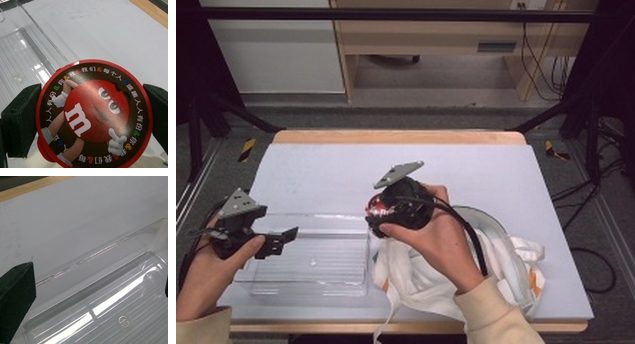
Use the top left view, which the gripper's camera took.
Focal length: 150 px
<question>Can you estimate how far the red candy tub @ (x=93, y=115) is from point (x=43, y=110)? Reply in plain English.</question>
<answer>Going straight from point (x=43, y=110) to the red candy tub @ (x=93, y=115) covers 2.4 centimetres.</answer>
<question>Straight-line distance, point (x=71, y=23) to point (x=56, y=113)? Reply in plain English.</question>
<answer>A straight line from point (x=71, y=23) to point (x=56, y=113) would be 35.4 centimetres long.</answer>
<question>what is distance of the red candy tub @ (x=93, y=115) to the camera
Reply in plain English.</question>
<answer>From the viewpoint of this photo, the red candy tub @ (x=93, y=115) is 7.1 centimetres away.</answer>
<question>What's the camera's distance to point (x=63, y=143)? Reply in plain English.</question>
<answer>The distance from the camera to point (x=63, y=143) comes out to 7.0 centimetres.</answer>
